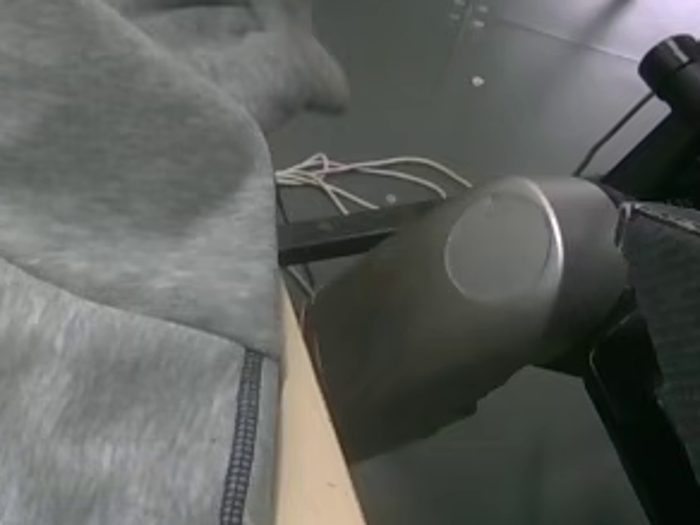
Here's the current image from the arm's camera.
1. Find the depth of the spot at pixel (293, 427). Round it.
10 in.
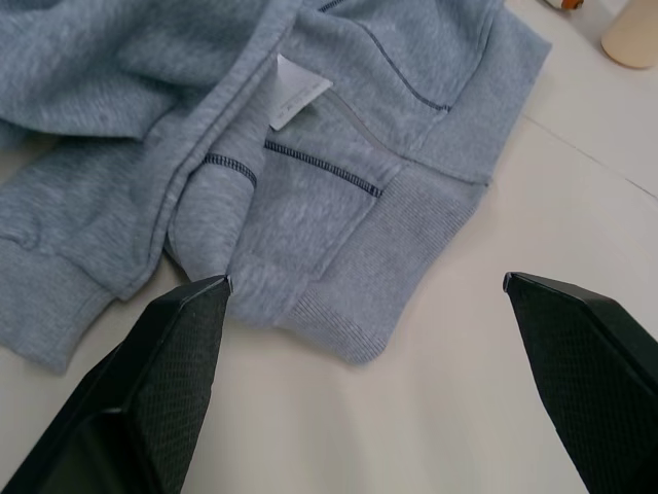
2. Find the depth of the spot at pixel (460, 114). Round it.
9 in.
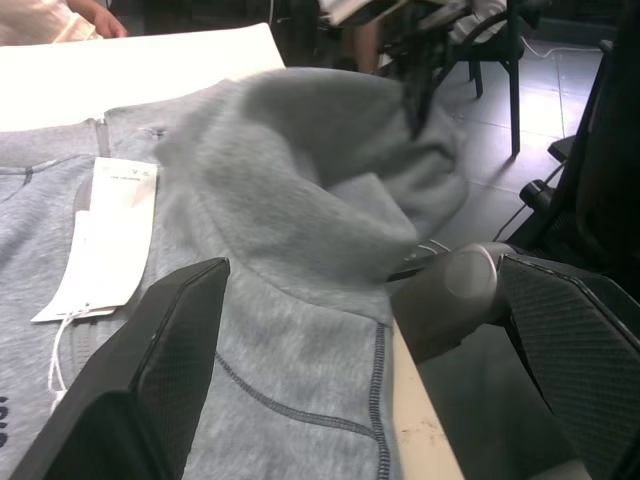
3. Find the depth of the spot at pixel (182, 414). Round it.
3 in.
